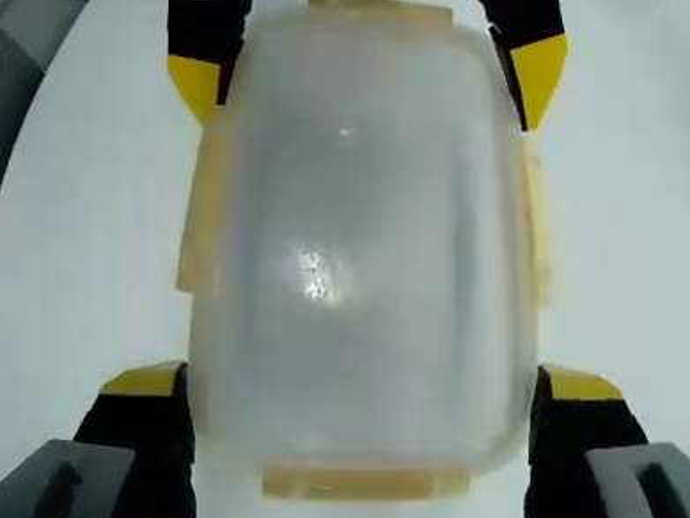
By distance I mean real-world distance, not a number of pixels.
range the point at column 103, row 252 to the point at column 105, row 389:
12.0 cm.
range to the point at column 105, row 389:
8.2 cm.
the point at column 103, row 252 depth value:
17.4 cm.
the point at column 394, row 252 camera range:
15.0 cm.
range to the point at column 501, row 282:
15.1 cm.
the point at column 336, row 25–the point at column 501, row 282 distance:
13.8 cm.
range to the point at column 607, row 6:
24.3 cm.
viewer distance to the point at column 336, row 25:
15.0 cm.
